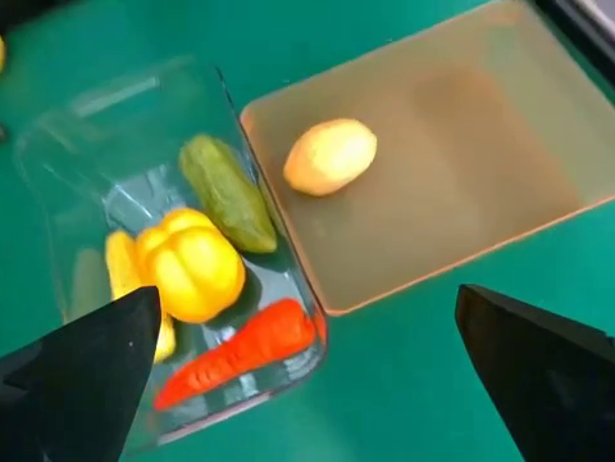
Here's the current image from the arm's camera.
the yellow pepper located at [194, 262] depth: 11 inches
dist the carrot located at [241, 349] to the cucumber located at [228, 193]: 5 inches
the spot at [541, 317] distance from lens: 3 inches
the yellow pepper located at [194, 262] → the spot at [392, 223] length: 7 inches
range to the cucumber located at [228, 193]: 13 inches
